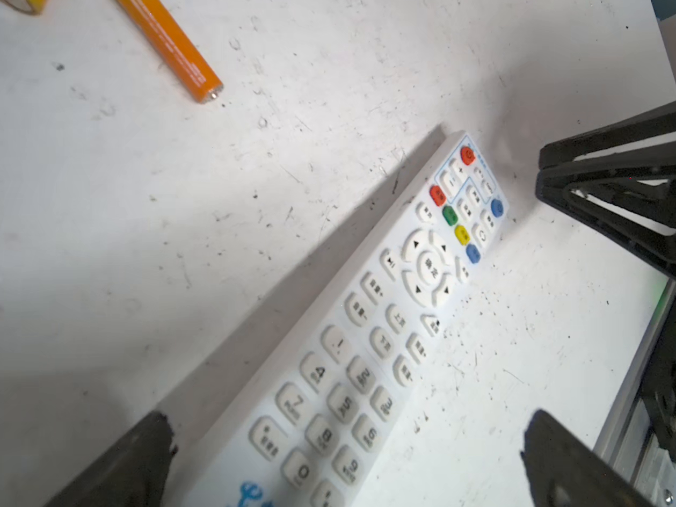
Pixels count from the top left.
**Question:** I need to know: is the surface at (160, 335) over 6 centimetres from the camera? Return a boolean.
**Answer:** true

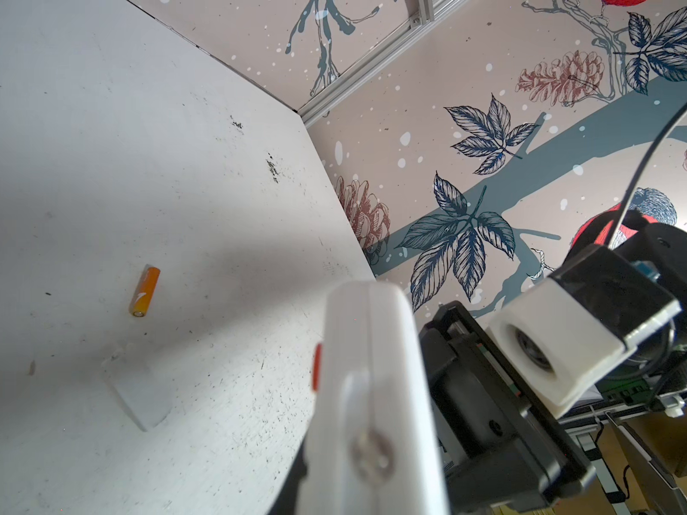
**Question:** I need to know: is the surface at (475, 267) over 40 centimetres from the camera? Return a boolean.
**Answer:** true

